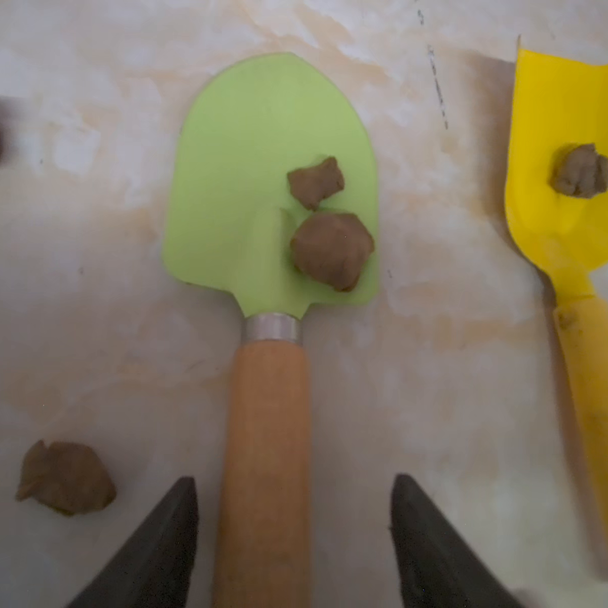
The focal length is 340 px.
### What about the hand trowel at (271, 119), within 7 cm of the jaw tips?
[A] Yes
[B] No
B

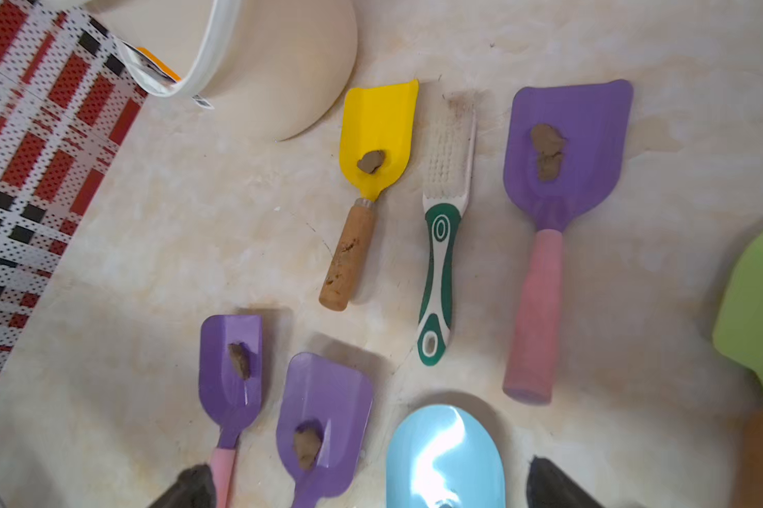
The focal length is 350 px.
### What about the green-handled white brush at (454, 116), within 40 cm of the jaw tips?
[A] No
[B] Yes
B

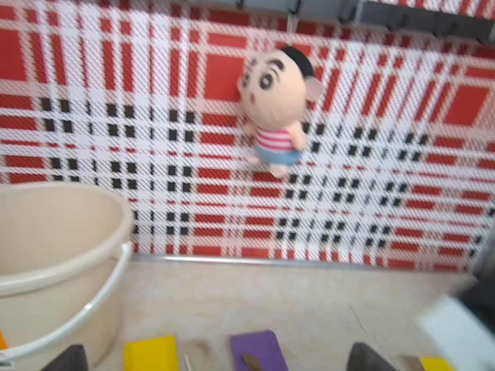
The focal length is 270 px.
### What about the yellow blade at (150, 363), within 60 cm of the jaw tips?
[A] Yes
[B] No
A

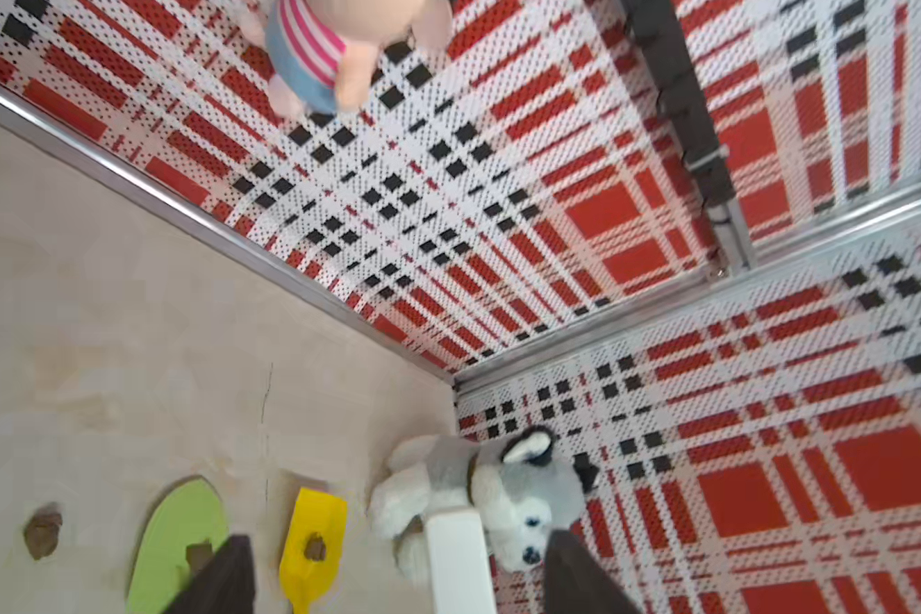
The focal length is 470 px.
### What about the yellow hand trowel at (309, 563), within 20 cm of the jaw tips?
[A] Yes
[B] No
B

